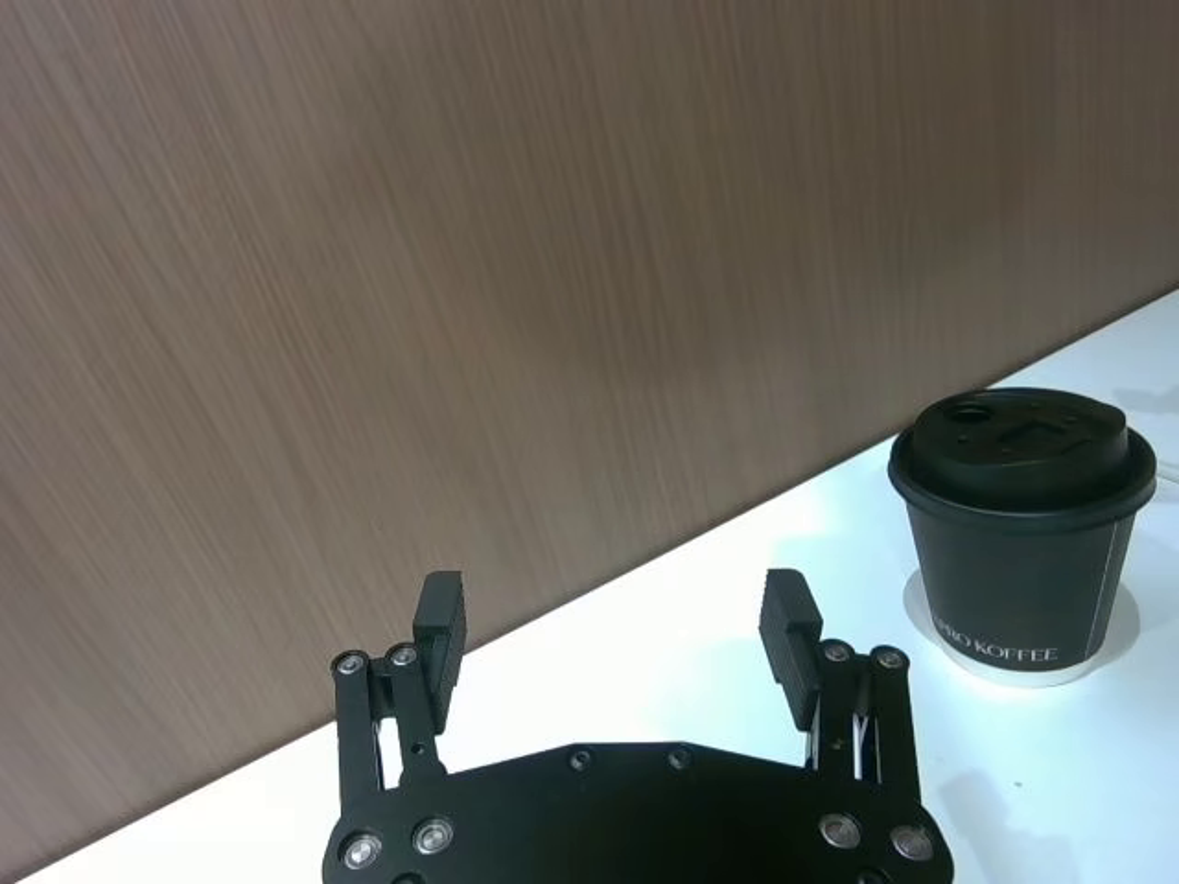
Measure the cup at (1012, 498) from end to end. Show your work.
Physical size ≈ 11.9 cm
Edges: (958, 660), (1049, 392)
Size in the image = √((1049 − 958)² + (660 − 392)²) = 283 px
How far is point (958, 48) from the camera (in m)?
0.438
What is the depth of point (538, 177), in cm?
35.4
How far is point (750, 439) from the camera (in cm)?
46.0
